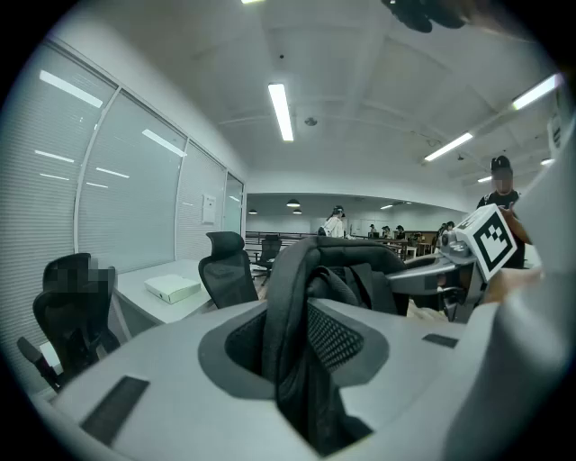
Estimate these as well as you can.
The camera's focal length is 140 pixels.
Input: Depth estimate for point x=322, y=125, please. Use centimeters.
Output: About 270.2 centimeters
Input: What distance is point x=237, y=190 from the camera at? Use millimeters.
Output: About 3147 millimeters
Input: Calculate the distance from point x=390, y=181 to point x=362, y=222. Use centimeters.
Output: About 203.9 centimeters
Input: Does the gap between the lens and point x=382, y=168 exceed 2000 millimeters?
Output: Yes
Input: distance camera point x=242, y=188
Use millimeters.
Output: About 3421 millimeters
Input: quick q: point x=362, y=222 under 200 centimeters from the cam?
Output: No
